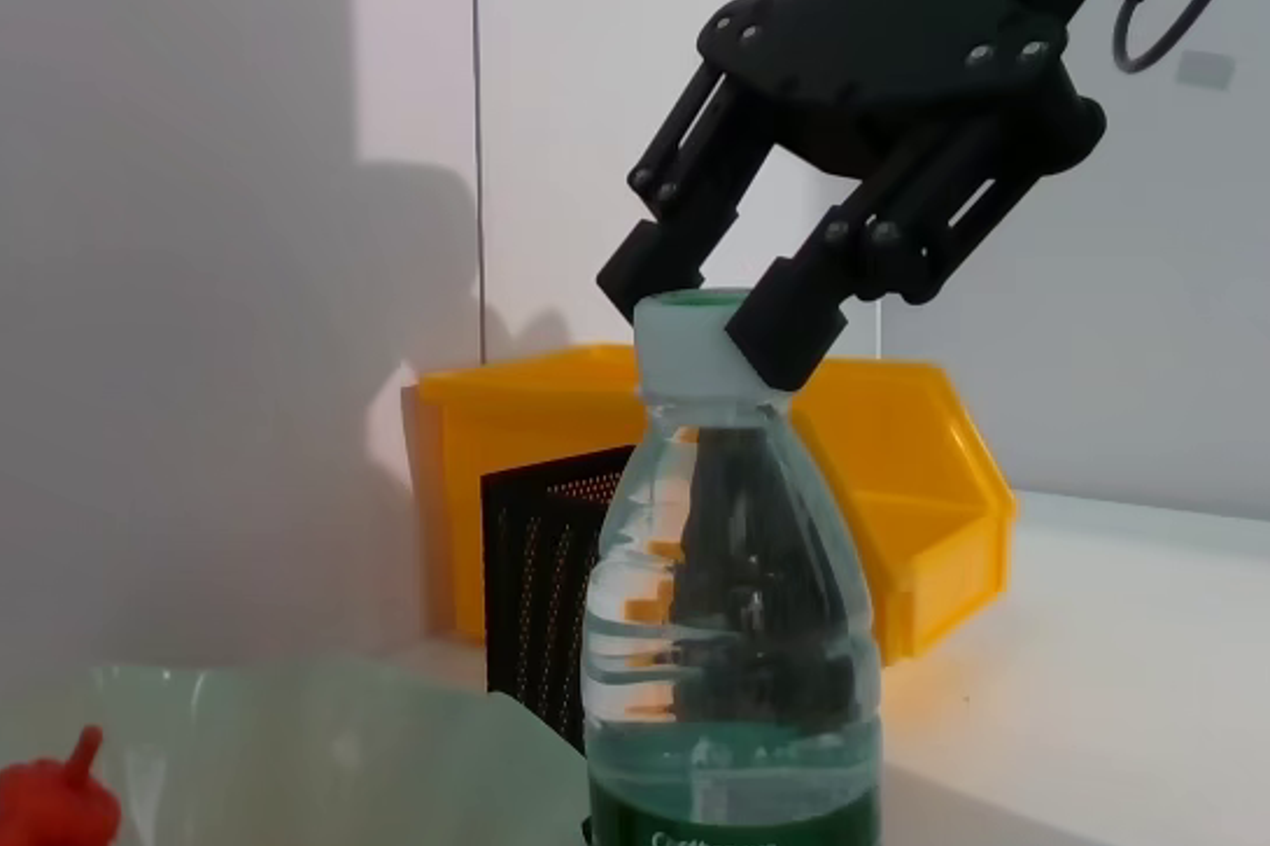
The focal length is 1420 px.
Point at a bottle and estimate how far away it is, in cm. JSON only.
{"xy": [728, 646], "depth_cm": 26.4}
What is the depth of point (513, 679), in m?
0.460
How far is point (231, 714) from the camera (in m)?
0.426
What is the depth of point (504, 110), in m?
0.671
